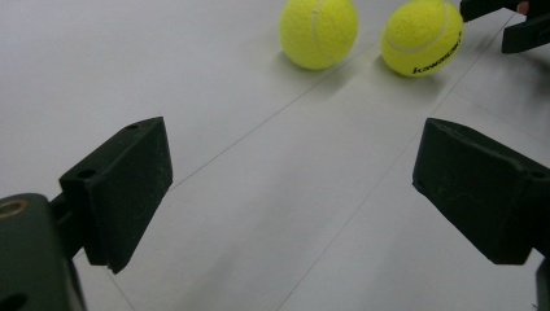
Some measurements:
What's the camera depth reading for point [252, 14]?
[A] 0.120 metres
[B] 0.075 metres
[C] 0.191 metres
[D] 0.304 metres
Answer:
[D] 0.304 metres
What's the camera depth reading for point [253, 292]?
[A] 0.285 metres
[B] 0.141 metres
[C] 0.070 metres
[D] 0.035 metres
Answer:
[B] 0.141 metres
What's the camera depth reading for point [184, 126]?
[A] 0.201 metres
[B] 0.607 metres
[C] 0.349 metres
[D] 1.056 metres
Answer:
[A] 0.201 metres
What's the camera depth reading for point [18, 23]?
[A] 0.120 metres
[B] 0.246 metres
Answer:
[B] 0.246 metres
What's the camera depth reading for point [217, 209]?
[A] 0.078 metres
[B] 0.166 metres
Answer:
[B] 0.166 metres
